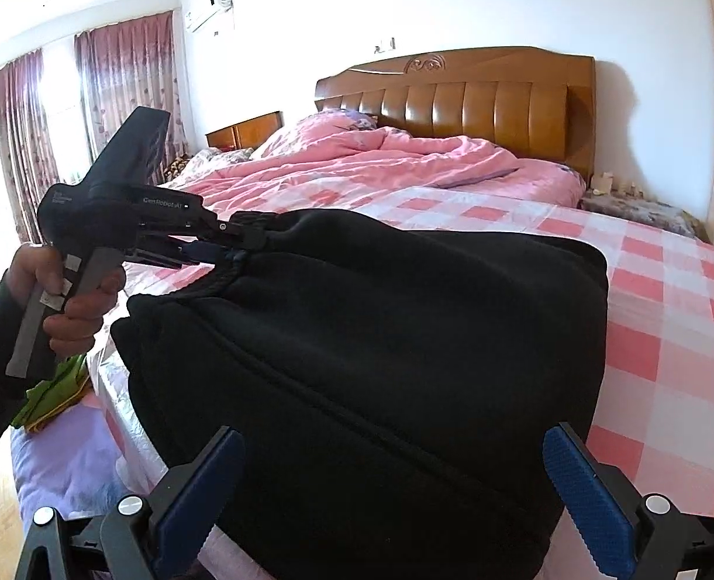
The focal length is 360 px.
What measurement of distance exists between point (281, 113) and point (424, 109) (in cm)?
142.4

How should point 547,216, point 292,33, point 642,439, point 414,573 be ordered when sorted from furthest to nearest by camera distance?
point 292,33, point 547,216, point 642,439, point 414,573

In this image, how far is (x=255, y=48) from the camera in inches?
100.66

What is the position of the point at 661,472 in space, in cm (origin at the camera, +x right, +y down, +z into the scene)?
(15.5, 9.0, 11.8)

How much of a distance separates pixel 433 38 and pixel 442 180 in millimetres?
1222

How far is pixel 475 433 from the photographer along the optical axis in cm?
12.5

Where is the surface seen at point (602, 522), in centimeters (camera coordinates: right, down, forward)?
(5.6, 5.3, 5.6)

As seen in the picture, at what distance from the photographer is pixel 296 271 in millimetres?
233

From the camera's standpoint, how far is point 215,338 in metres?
0.186

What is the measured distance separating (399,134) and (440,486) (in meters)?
1.640

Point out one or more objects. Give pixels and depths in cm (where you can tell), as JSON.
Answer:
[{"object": "pink duvet", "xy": [393, 158]}, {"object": "black pants", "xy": [393, 351], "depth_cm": 17.2}, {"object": "wooden headboard", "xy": [469, 93], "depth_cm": 152.0}]

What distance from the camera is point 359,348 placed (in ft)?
0.579

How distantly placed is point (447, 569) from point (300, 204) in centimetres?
66.2

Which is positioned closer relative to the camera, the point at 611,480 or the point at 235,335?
the point at 611,480

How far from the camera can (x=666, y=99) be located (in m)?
0.946

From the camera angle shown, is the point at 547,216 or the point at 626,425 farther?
the point at 547,216

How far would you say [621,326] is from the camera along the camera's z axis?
22.4 centimetres

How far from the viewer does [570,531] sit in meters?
0.112
